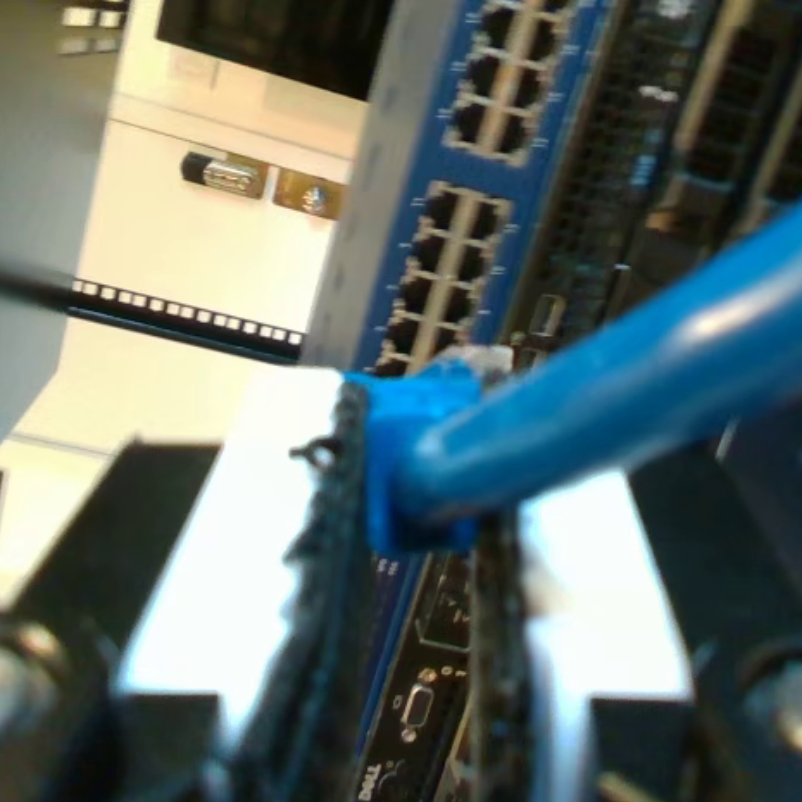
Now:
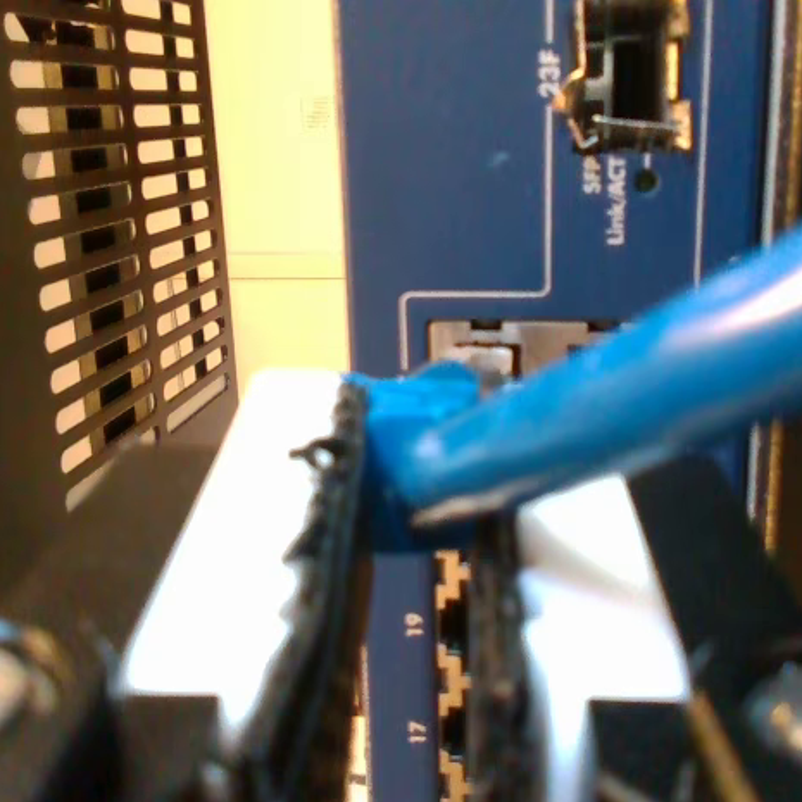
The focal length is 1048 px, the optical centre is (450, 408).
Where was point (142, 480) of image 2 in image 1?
on the gripper
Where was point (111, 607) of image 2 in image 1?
on the gripper
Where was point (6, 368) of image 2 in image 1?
out of view
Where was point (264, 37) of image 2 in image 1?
out of view
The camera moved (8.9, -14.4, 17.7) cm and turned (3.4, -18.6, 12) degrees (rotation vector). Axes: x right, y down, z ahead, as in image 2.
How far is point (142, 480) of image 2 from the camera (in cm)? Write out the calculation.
In image 1: it moves with the camera, so can't triangulate
Depth ≈ 8.8 cm
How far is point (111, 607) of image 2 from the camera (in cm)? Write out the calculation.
In image 1: it moves with the camera, so can't triangulate
Depth ≈ 7.1 cm
